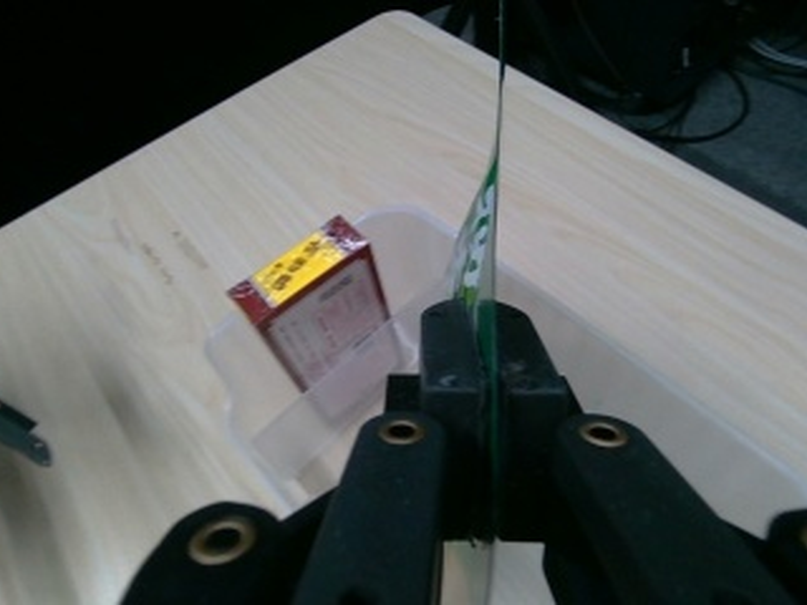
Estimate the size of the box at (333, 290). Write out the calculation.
Physical size ≈ 5.5 cm
Endpoints: (269, 339), (374, 261)
Apparent size = sqrt((374 - 269)^2 + (339 - 261)^2) = 131 px
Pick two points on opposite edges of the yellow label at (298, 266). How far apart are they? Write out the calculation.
Physical size ≈ 3.6 cm
Endpoints: (262, 293), (334, 242)
Apparent size = sqrt((334 - 262)^2 + (293 - 242)^2) = 88 px
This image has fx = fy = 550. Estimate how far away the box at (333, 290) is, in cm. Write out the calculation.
Distance = focal length * physical size / apparent size = 550 * 5.5 / 131 = 23.1 cm
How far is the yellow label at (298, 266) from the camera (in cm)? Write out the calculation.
Distance = focal length * physical size / apparent size = 550 * 3.6 / 88 = 22.5 cm
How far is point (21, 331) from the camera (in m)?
0.39
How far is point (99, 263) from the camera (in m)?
0.42
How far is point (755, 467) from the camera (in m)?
0.20
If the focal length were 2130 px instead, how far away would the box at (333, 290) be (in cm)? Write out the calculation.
Distance = focal length * physical size / apparent size = 2130 * 5.5 / 131 = 89.4 cm
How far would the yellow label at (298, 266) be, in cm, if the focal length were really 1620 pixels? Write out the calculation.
Distance = focal length * physical size / apparent size = 1620 * 3.6 / 88 = 66.3 cm
